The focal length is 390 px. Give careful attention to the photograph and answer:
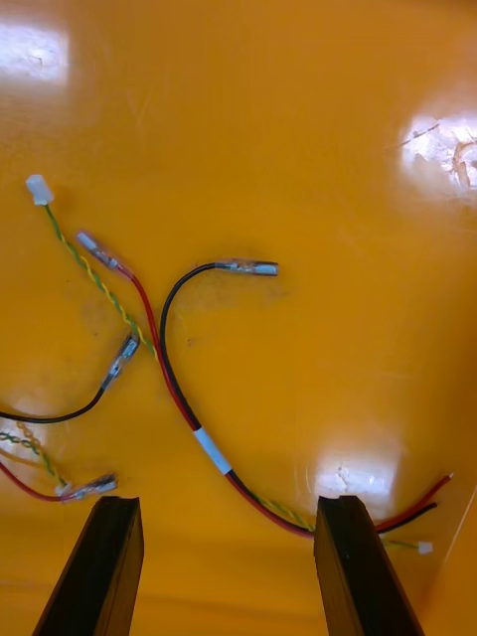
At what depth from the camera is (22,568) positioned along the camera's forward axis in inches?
7.04

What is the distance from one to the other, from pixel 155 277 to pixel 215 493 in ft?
0.313

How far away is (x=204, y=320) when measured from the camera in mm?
145

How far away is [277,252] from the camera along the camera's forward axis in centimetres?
13.8

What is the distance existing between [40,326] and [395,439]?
14.7 cm

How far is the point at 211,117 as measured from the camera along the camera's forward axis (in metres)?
0.125

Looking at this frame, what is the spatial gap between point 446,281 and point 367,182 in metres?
0.047

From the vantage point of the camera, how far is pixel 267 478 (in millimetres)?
165

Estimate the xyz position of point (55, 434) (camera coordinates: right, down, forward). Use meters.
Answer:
(-0.071, 0.047, 0.158)

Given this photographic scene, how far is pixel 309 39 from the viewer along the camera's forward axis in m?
0.119

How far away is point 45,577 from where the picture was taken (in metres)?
0.181

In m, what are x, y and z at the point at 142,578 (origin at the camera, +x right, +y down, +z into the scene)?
(-0.041, 0.122, 0.181)

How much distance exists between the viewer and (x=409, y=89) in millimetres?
124

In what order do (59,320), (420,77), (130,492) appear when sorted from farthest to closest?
1. (130,492)
2. (59,320)
3. (420,77)

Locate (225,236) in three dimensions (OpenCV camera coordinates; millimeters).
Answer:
(-2, -28, 136)

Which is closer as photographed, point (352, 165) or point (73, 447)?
point (352, 165)

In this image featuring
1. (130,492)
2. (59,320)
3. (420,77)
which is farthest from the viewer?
(130,492)

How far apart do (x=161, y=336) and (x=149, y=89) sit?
0.269 feet

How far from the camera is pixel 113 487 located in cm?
16.2

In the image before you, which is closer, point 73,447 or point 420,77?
point 420,77

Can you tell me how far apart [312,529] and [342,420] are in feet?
0.181

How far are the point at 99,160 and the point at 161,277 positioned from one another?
0.043 meters

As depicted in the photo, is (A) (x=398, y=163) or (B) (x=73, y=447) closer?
(A) (x=398, y=163)
